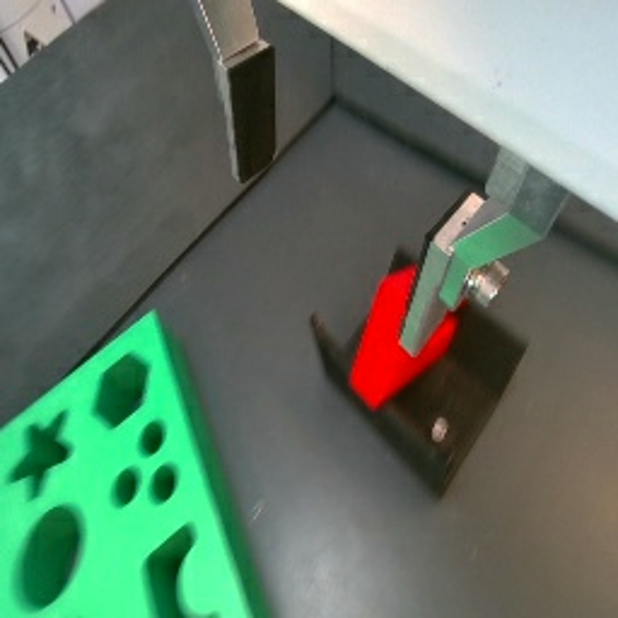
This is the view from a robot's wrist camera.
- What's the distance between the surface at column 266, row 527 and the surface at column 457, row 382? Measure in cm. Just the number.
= 17.6
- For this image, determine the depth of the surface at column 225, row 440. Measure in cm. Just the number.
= 33.7
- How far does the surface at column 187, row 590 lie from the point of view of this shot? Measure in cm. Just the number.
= 24.4
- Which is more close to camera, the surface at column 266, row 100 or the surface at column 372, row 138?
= surface at column 266, row 100
